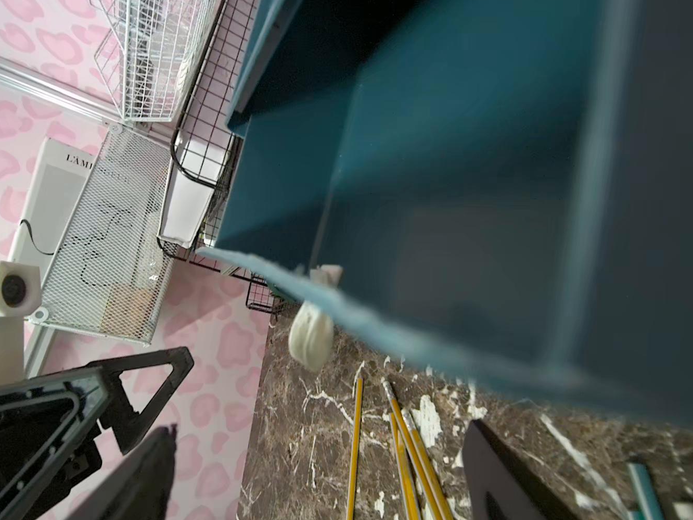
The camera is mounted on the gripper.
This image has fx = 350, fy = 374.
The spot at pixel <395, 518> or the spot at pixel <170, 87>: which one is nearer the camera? The spot at pixel <395, 518>.
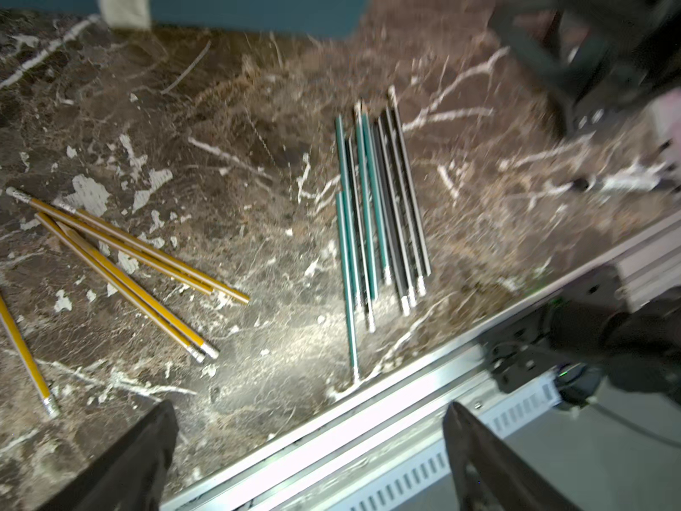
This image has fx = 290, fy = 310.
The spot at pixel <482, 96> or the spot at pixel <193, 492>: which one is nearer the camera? The spot at pixel <193, 492>.
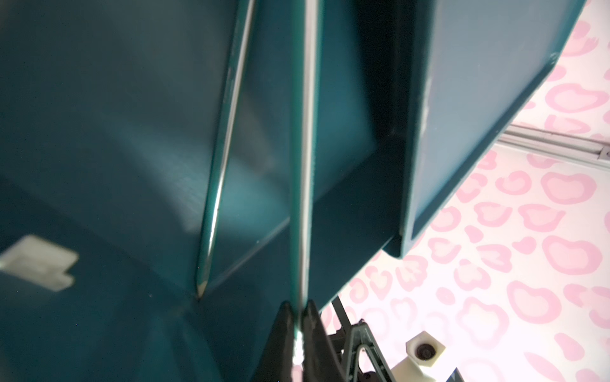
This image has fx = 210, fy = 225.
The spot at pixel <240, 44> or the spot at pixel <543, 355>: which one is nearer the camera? The spot at pixel <240, 44>.
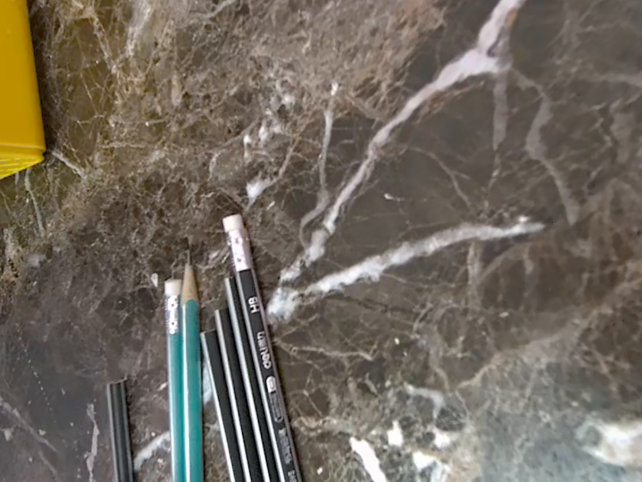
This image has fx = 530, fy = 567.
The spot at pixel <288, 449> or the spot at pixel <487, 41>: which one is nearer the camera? The spot at pixel <487, 41>.
